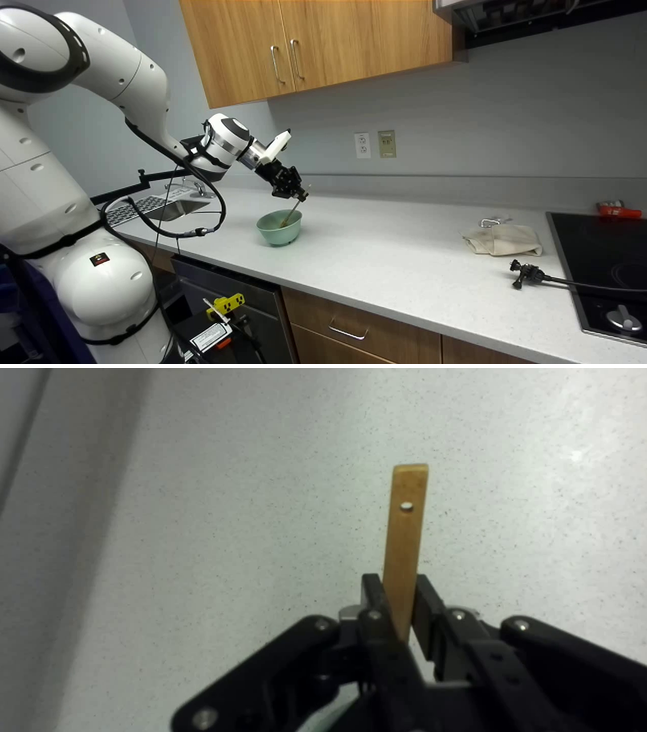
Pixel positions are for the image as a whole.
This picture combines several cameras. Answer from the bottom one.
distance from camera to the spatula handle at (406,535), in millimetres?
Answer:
It's about 145mm away.
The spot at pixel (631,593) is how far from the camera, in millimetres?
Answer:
The depth is 288mm.
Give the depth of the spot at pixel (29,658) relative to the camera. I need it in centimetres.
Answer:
Somewhere near 46.5cm.
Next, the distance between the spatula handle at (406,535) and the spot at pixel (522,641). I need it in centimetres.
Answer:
Looks like 5.4cm.
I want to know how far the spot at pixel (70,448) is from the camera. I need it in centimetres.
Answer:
About 49.3cm.
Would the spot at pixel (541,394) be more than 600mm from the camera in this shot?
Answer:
No
